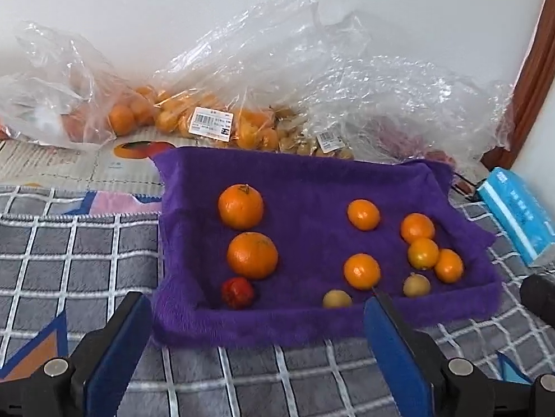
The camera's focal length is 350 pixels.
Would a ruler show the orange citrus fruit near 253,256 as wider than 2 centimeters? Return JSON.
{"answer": true}
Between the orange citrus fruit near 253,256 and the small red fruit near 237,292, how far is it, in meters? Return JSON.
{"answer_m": 0.033}
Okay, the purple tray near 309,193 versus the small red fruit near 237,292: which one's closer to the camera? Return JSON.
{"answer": "small red fruit"}
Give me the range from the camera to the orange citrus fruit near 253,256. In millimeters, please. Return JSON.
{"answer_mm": 272}
